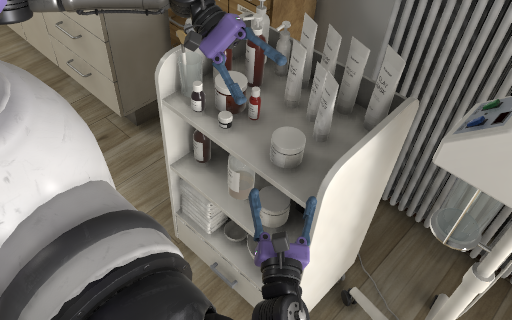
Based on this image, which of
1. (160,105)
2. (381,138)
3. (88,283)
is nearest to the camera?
(88,283)

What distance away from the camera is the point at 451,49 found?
3.954ft

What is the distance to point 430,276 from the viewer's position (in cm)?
157.1

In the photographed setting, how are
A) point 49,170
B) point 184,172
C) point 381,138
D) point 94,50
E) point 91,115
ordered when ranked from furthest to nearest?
point 91,115
point 94,50
point 184,172
point 381,138
point 49,170

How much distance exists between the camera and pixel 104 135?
1.964 meters

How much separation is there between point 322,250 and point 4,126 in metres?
0.871

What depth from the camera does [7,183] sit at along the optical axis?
0.925 feet

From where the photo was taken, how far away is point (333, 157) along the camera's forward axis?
993 mm

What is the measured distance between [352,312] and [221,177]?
0.649 metres

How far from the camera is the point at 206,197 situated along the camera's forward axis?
3.973 feet

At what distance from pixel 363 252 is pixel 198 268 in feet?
1.966

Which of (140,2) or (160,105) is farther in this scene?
(160,105)

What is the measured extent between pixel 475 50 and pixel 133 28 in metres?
1.202

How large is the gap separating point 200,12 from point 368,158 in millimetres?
446

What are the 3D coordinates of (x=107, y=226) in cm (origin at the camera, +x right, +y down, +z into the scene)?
(-9.5, 4.2, 28.3)

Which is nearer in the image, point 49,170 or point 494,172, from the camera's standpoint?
point 49,170

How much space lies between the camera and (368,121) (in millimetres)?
1043

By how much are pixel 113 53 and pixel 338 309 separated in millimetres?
1239

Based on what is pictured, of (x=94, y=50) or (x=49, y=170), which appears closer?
(x=49, y=170)

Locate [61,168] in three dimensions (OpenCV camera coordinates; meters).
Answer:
(-0.134, 0.006, 0.307)

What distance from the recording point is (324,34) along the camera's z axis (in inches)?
63.26

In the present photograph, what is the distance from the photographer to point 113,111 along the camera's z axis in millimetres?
2078

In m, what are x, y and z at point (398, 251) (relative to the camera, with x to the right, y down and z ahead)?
(0.525, 0.337, 1.635)
